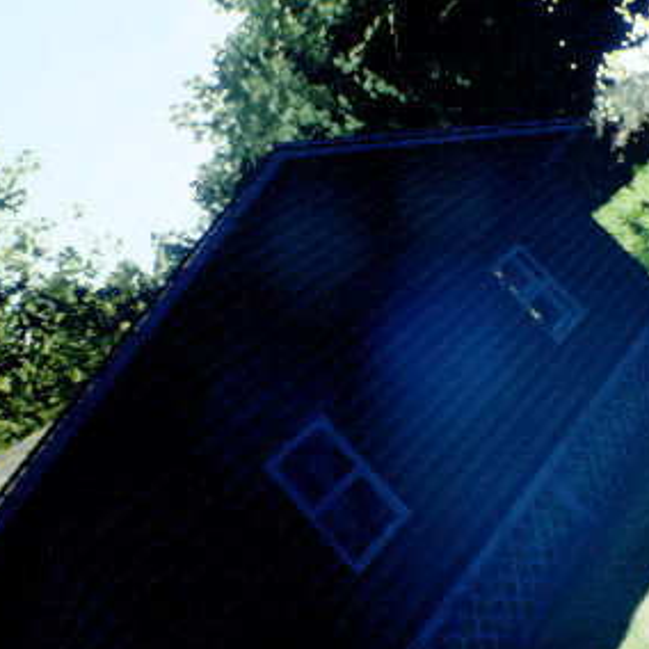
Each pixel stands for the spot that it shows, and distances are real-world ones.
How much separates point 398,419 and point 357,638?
2643 mm

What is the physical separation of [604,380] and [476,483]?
125 inches

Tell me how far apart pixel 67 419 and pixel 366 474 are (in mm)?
3485

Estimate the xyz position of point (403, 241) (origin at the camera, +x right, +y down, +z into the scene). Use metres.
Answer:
(1.23, -1.28, 10.92)

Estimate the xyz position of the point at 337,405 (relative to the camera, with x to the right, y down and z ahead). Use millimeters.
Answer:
(191, 981, 9089)

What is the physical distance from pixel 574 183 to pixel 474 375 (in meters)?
27.0

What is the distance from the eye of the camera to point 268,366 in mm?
9004

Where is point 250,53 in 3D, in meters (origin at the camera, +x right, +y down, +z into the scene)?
(-2.73, -10.36, 27.61)

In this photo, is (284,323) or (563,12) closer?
(284,323)

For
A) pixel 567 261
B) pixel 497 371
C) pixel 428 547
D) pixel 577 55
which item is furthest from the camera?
pixel 577 55

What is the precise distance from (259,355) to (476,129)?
18.9ft

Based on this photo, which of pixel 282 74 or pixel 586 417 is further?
pixel 282 74

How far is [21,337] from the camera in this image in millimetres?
60296

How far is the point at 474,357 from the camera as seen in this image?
405 inches

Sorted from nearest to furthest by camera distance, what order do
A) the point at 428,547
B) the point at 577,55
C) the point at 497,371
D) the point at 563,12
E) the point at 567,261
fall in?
the point at 428,547 < the point at 497,371 < the point at 567,261 < the point at 563,12 < the point at 577,55

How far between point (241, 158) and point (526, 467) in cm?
2832

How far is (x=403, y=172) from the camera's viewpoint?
460 inches

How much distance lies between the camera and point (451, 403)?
32.0ft

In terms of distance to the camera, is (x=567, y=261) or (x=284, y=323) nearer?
(x=284, y=323)

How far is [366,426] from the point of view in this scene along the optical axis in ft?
29.9

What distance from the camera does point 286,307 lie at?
9.53 meters

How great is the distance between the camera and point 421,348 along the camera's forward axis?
1003cm

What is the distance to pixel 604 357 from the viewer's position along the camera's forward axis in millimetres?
11308
